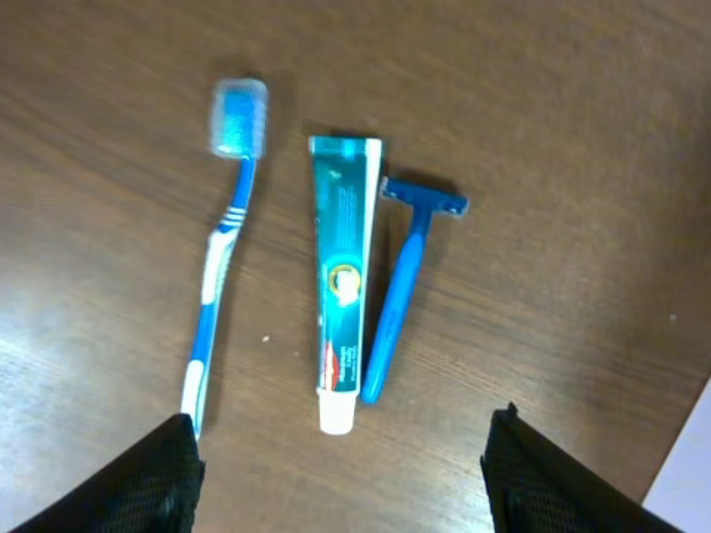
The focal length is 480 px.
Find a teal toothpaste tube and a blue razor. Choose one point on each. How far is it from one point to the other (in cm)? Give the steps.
Teal toothpaste tube: at (347, 156), depth ≈ 23.2 cm
Blue razor: at (428, 200), depth ≈ 23.3 cm
Offset in the image plane ≈ 4.5 cm
Depth offset = 23.3 - 23.2 = 0.1 cm
Straight-line distance = sqrt(offset in the image plane^2 + depth offset^2) = sqrt(4.5^2 + 0.1^2) = 4.5 cm
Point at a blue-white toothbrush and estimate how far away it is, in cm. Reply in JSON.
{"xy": [237, 117], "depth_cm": 22.6}
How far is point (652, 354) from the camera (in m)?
0.25
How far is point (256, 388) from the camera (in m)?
0.26
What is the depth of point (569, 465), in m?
0.07
